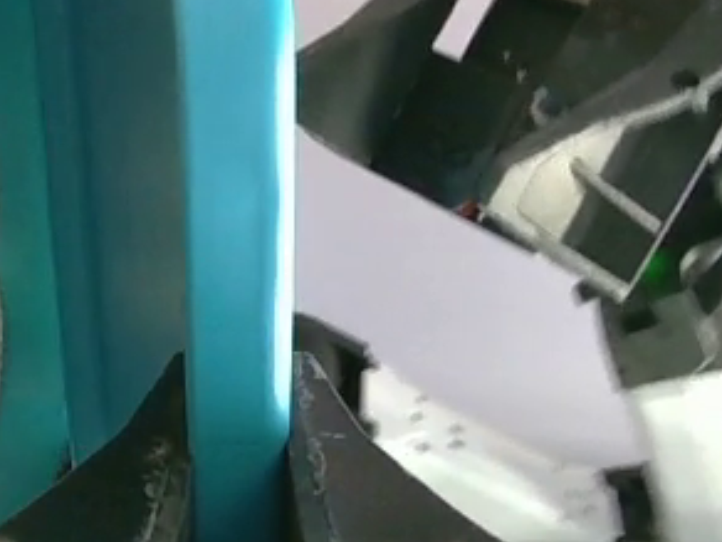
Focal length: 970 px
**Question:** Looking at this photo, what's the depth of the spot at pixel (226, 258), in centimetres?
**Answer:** The depth is 10 cm.

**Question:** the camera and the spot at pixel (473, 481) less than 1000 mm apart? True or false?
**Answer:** true

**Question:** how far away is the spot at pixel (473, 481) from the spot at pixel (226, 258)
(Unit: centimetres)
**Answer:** roughly 47 cm

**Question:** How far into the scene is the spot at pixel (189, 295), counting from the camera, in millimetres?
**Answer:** Depth: 98 mm.

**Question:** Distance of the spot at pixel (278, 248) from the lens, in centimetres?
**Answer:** I'd say 10 cm.

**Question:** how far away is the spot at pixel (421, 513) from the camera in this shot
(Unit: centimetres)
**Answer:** Around 9 cm.

